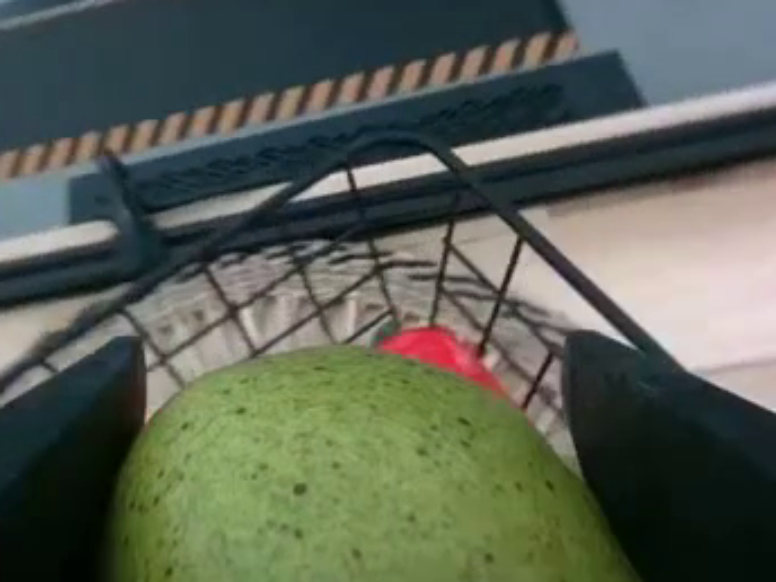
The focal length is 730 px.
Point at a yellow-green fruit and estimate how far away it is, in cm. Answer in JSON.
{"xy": [353, 506], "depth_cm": 6.9}
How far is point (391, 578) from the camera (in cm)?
6.5
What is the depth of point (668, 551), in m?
0.081
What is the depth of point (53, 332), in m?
0.380
